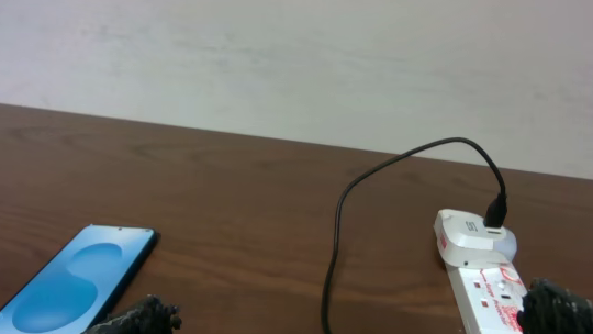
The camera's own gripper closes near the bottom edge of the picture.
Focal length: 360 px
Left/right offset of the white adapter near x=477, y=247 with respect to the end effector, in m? 0.133 m to the right, approximately.
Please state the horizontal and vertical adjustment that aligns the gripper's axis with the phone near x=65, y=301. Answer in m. The gripper should go 0.216 m to the left and 0.126 m down.
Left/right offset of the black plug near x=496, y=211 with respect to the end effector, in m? 0.155 m to the right, approximately.
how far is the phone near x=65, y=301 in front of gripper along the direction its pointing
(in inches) 5.8 in or so.
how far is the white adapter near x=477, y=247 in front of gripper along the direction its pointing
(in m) I'd say 0.211 m.
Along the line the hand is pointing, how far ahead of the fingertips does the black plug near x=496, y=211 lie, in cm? Around 23.2 cm forward.
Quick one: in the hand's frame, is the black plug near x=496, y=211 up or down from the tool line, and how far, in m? It's 0.088 m down in the gripper's frame.
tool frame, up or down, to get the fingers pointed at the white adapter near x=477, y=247 It's down in the gripper's frame.
